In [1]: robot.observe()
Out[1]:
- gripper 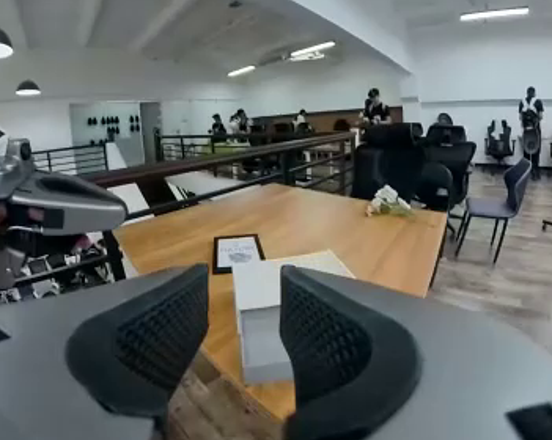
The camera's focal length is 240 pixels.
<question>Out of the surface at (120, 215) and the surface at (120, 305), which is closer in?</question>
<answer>surface at (120, 305)</answer>
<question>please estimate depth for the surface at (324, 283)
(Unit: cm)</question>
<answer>8.9</answer>
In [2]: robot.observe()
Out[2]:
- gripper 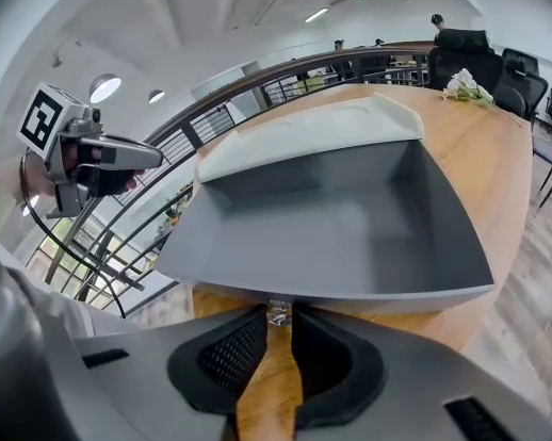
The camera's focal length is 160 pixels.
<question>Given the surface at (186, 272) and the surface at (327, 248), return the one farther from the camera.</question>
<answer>surface at (186, 272)</answer>
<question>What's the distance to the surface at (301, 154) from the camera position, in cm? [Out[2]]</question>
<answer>14.4</answer>
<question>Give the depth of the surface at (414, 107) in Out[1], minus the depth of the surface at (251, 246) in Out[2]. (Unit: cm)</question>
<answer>449.3</answer>
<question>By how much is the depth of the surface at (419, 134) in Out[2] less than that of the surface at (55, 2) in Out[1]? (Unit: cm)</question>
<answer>173.9</answer>
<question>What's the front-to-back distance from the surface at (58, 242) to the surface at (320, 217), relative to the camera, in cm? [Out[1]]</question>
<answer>80.2</answer>
